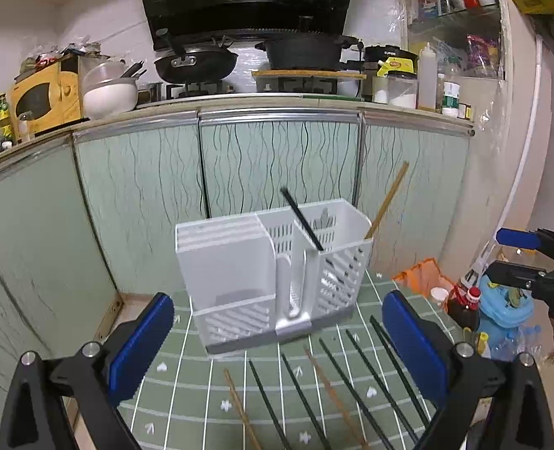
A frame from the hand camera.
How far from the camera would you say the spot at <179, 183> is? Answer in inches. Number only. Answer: 28.1
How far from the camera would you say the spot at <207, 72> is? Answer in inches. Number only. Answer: 30.5
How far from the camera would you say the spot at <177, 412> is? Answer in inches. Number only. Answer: 9.8
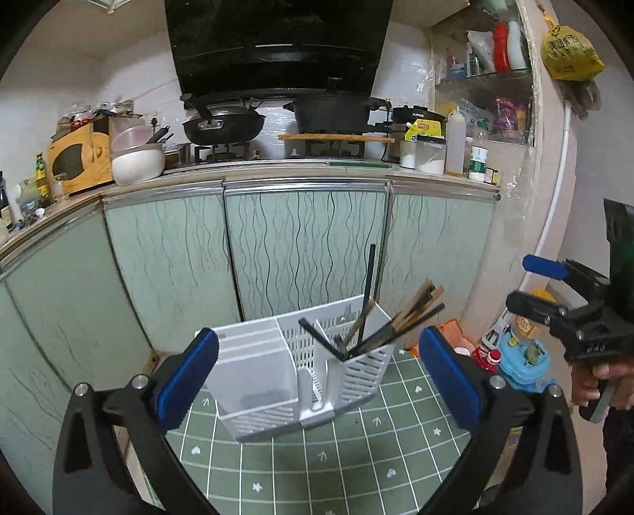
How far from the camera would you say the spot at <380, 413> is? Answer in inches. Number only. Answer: 13.6
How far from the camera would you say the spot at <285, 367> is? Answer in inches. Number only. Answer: 9.9
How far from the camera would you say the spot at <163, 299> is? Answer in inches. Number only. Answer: 28.4
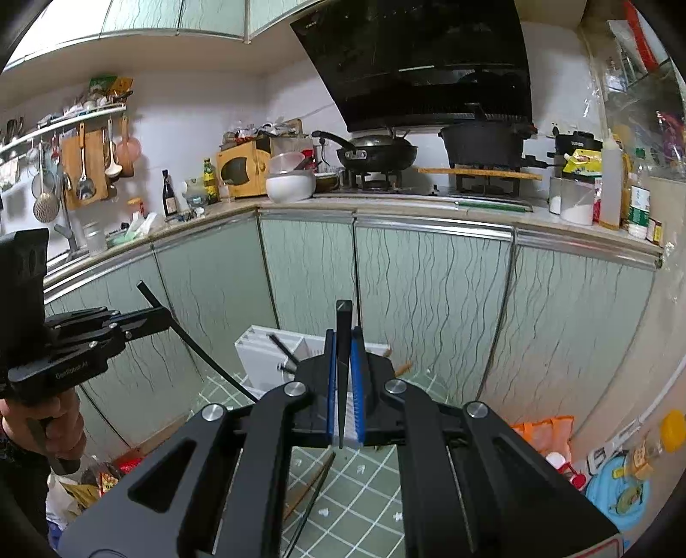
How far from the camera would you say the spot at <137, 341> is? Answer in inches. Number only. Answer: 26.0
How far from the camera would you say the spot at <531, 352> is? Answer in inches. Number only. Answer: 21.3
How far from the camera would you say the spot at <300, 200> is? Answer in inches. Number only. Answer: 35.0
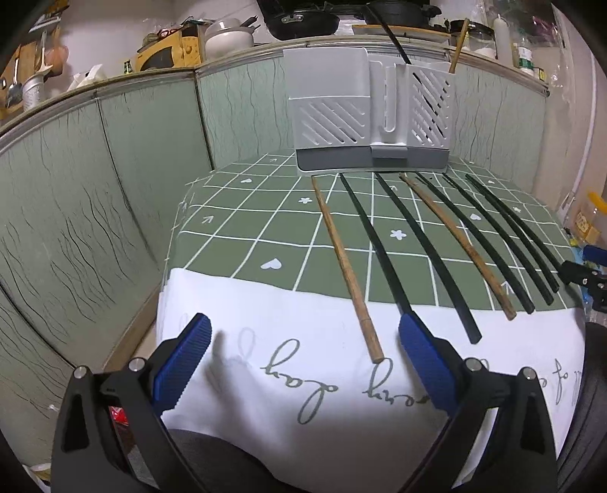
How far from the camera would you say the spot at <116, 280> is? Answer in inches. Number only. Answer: 19.9
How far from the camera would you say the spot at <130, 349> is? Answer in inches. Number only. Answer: 21.4
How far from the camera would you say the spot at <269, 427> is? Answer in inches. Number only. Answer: 3.5
